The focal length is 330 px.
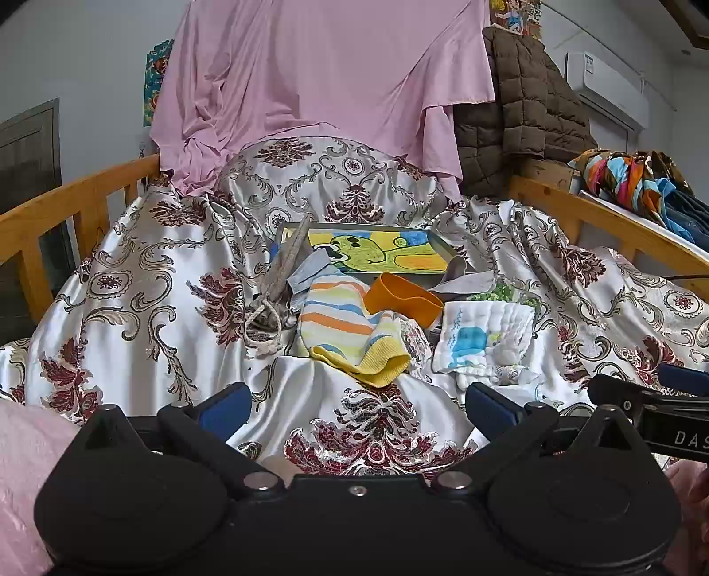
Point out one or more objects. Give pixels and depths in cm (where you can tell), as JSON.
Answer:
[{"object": "patterned satin bedspread", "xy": [146, 275], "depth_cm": 34.3}, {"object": "striped yellow-cuffed sock", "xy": [346, 332], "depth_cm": 33.3}, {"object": "pink sheet", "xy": [319, 80], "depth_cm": 100.1}, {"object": "orange band", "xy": [403, 299]}, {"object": "grey cloth", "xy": [310, 273], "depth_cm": 39.8}, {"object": "framed green cartoon drawing", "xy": [377, 253], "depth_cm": 66.9}]

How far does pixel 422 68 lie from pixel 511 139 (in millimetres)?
503

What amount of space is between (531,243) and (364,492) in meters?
0.73

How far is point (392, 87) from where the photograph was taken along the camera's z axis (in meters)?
1.08

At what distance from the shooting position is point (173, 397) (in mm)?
237

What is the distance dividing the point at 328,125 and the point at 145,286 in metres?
0.82

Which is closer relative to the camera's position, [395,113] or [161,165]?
[161,165]

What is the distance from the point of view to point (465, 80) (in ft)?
2.78

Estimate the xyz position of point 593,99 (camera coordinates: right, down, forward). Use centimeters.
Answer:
(129.2, -114.4, 121.1)

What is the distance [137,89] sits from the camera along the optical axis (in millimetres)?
880

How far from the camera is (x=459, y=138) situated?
96.4cm

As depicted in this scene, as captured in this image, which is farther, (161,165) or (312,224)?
(161,165)

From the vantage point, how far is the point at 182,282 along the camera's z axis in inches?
13.99

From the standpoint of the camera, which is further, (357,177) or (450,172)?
(450,172)

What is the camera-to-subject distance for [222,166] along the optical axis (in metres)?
0.90

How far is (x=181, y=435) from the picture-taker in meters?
0.07

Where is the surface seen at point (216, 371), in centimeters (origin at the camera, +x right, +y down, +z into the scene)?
(-13.5, 6.2, 29.1)

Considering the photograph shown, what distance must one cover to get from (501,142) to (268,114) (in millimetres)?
820
